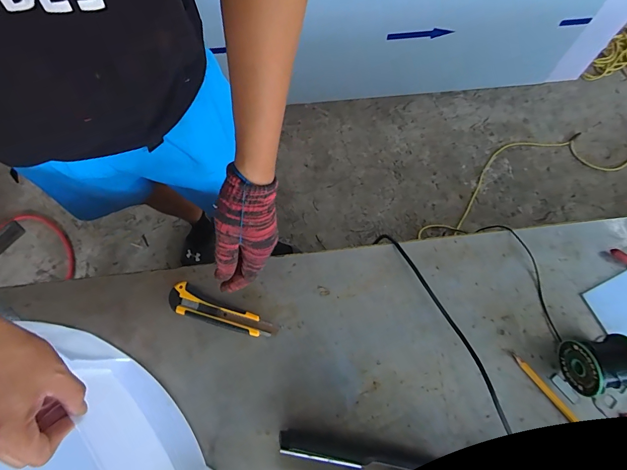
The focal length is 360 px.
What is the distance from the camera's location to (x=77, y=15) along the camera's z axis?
23.0cm

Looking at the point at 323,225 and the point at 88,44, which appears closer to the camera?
the point at 88,44

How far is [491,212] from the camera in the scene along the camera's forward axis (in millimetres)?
1372

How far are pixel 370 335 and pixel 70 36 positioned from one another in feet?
1.529

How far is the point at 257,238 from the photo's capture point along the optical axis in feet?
1.294

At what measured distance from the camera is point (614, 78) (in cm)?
155.7

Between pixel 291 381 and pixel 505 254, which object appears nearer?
pixel 291 381

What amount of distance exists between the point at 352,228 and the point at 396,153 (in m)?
0.353

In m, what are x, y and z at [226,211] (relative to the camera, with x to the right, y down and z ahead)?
(-0.094, -0.025, 0.382)

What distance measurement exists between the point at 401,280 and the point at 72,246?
1.259 m

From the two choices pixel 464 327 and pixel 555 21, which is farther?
pixel 555 21

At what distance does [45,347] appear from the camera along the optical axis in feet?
1.062

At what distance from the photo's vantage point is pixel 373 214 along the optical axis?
1330 millimetres

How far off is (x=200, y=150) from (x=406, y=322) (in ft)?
1.315

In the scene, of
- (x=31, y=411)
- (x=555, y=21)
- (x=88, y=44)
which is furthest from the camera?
(x=555, y=21)

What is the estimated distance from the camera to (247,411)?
0.490 metres

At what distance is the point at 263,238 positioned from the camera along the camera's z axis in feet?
1.313

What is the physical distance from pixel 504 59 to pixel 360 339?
132.4 centimetres

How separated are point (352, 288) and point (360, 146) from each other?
99.5cm

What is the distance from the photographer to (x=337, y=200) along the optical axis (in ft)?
4.438

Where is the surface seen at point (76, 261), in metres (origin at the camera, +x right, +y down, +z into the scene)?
(-0.862, 0.098, 1.270)

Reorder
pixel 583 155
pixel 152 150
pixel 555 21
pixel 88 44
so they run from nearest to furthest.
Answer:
1. pixel 88 44
2. pixel 152 150
3. pixel 555 21
4. pixel 583 155

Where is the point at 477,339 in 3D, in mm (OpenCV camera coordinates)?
(234, 150, 522)
